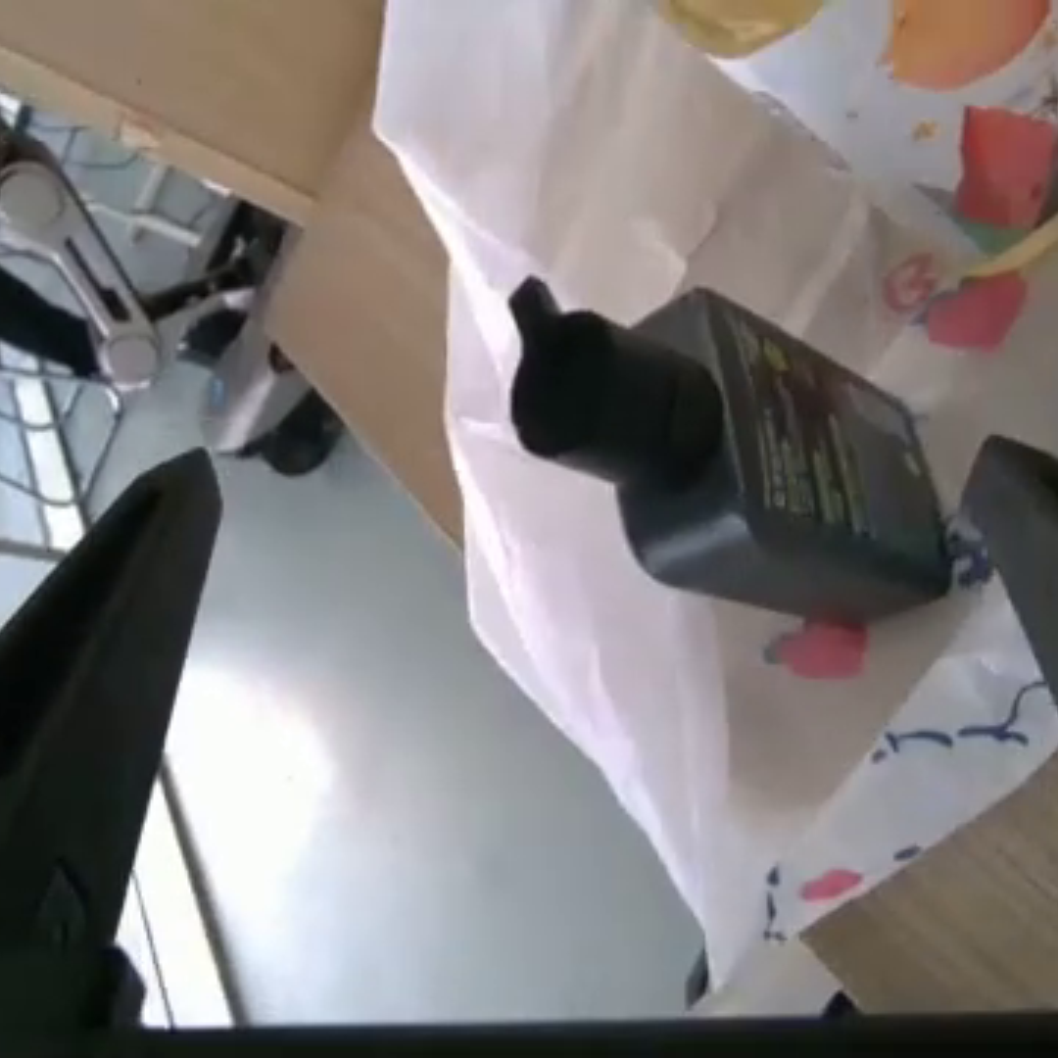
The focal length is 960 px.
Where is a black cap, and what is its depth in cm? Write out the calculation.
Location: (612, 398)
Opposite edges: (522, 360), (710, 457)
Apparent size = sqrt((710 - 522)^2 + (457 - 360)^2) = 212 px
True size ≈ 4.3 cm
Distance from the camera = focal length * true size / apparent size = 960 * 4.3 / 212 = 19.5 cm
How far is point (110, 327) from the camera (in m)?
1.768
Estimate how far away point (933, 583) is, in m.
0.244
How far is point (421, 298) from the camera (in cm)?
47.2
